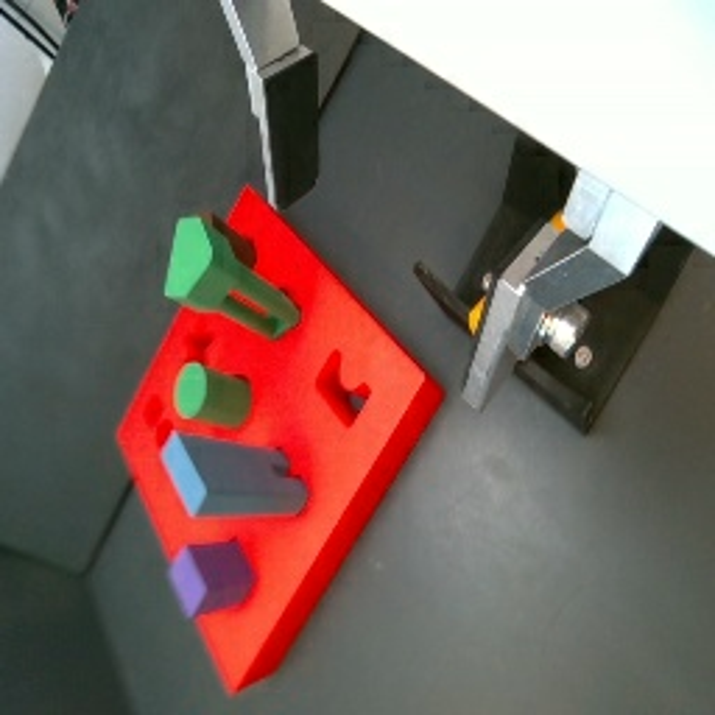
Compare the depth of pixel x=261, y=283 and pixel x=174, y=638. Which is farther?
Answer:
pixel x=174, y=638
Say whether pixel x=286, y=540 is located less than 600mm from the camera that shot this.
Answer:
yes
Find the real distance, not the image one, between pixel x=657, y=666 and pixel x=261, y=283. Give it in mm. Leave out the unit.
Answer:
304
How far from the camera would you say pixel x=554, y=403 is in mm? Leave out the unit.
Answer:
269
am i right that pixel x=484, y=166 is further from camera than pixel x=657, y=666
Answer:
yes
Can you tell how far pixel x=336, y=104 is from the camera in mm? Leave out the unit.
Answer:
437
